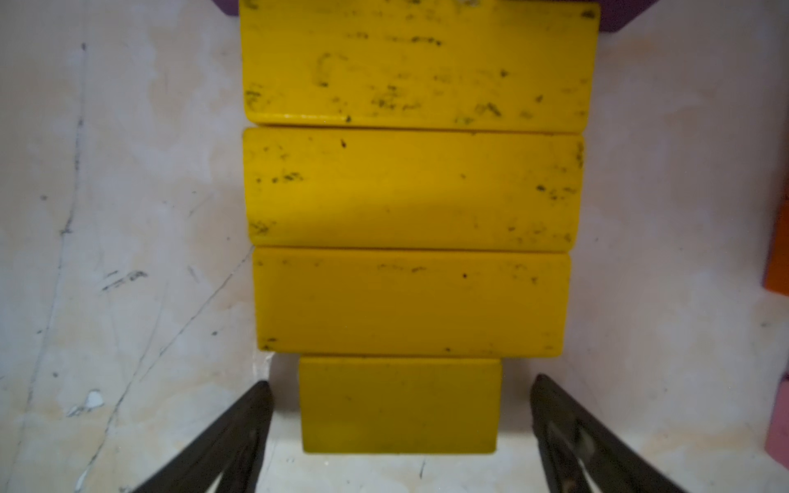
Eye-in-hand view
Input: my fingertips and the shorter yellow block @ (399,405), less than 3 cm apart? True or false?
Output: True
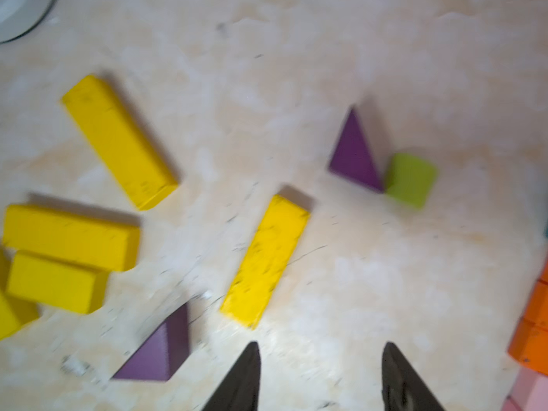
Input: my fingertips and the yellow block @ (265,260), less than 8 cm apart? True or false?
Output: False
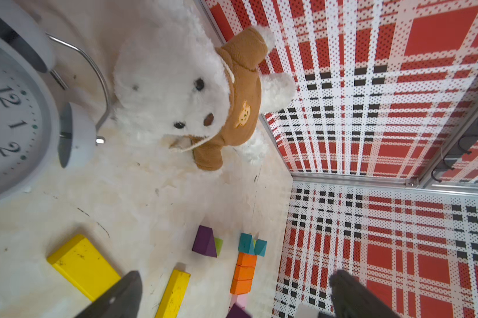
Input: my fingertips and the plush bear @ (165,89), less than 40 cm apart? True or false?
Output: True
